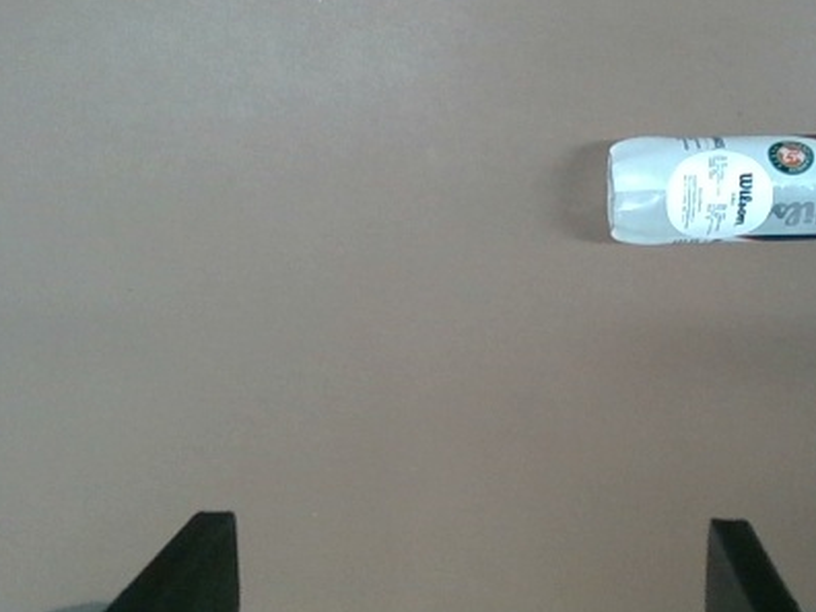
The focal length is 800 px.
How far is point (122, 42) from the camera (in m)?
0.597
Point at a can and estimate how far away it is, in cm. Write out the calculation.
Location: (678, 190)
Edges: (771, 137), (773, 240)
Size in the image = √((773 − 771)² + (240 − 137)²) = 103 px
True size ≈ 6.9 cm
Distance = focal length × true size ÷ size in the image = 800 × 6.9 ÷ 103 = 53.6 cm
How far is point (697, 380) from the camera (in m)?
0.625
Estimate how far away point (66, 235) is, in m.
0.624
